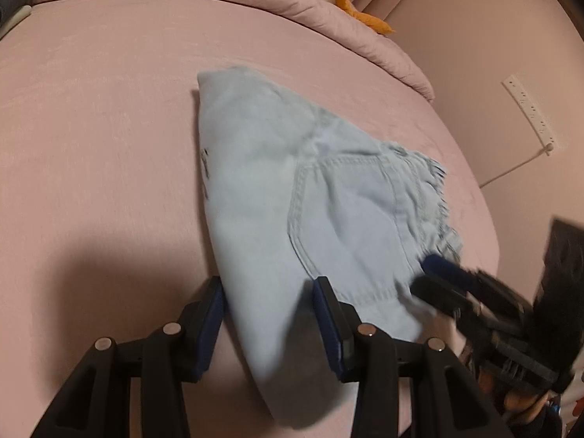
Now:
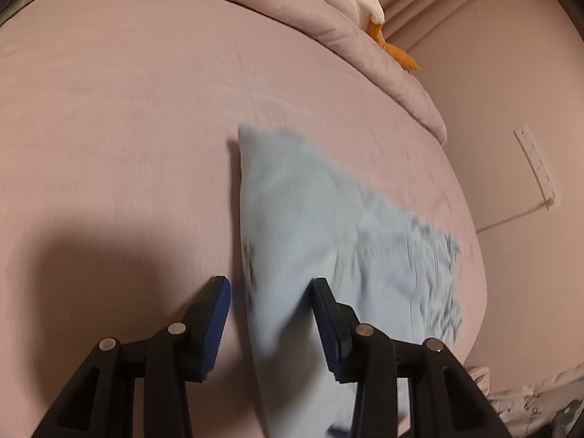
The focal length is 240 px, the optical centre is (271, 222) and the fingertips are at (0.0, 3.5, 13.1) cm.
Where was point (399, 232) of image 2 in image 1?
[365, 148]
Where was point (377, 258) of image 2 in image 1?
[340, 166]
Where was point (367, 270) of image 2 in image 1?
[332, 177]
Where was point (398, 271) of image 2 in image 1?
[370, 182]
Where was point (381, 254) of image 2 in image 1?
[345, 163]
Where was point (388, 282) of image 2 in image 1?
[360, 192]
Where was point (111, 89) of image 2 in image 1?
[95, 72]
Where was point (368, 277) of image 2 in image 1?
[333, 183]
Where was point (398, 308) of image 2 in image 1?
[378, 219]
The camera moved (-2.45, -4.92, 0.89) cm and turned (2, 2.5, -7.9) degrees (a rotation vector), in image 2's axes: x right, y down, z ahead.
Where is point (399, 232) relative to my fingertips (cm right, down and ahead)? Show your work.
In image 1: (365, 148)
Lens distortion: too large to triangulate
Depth ≈ 16.7 cm
Right of the camera ≈ 9.8 cm
Down from the camera ≈ 0.8 cm
From the fingertips = (right, down, depth) - fingertips = (9.8, 0.8, 16.7) - (0.0, 3.5, 13.1) = (9.8, -2.7, 3.6) cm
Between the fingers? no
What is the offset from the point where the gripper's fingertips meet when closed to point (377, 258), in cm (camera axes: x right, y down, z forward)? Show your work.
In image 1: (340, 166)
Lens distortion: too large to triangulate
Depth ≈ 15.2 cm
Right of the camera ≈ 7.2 cm
Down from the camera ≈ 2.5 cm
From the fingertips = (right, down, depth) - fingertips = (7.2, 2.5, 15.2) - (0.0, 3.5, 13.1) = (7.2, -1.0, 2.1) cm
Between the fingers? no
